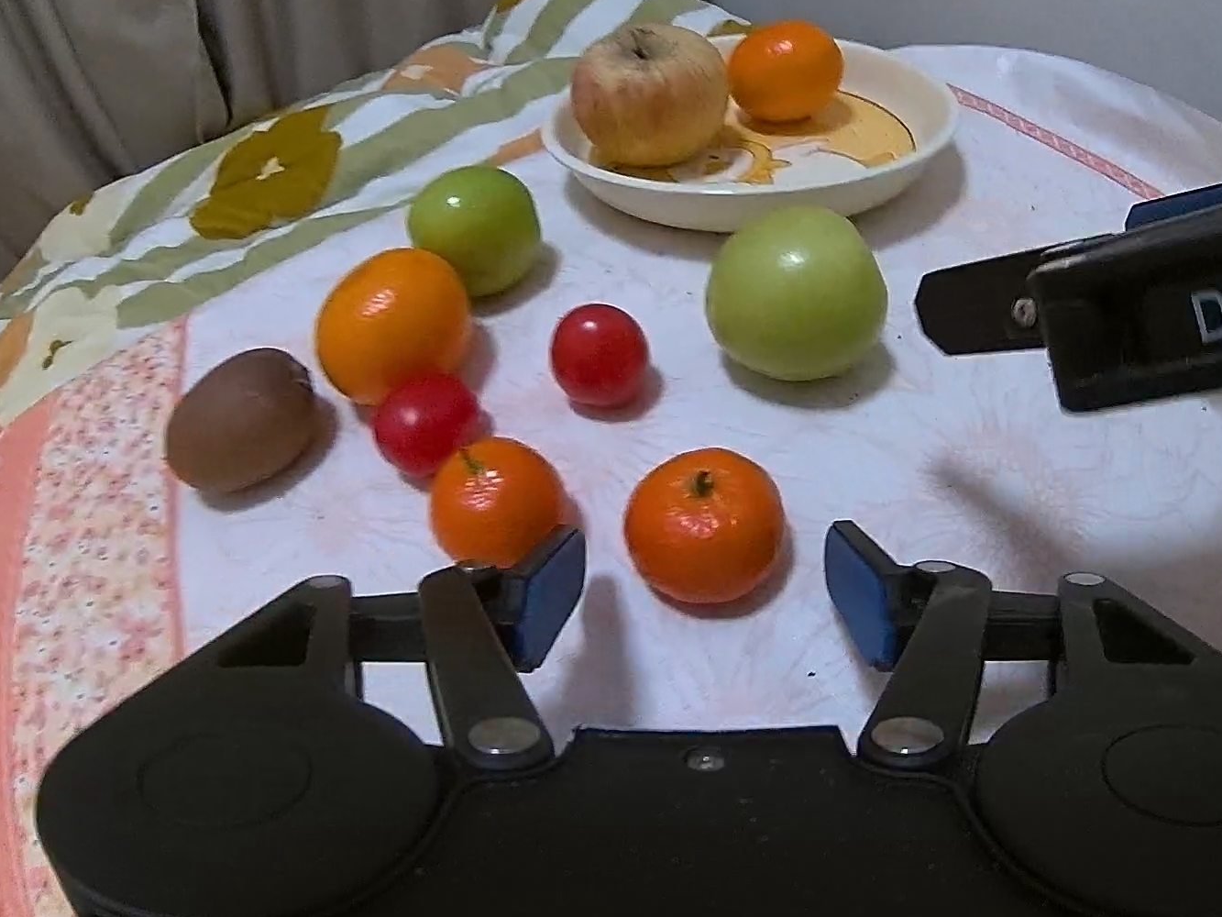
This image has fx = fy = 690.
Wider than 7.7 cm? I mean the green fruit near 796,287.
(A) Yes
(B) No
-> B
How far is the green fruit near 796,287 from where the picture was taken?
(A) 38.0 cm
(B) 26.8 cm
(C) 13.4 cm
(D) 18.9 cm
-> D
Please compute the straight-line distance between the green fruit near 796,287 and the large red-yellow apple near 648,92.
(A) 13.6 cm
(B) 23.9 cm
-> A
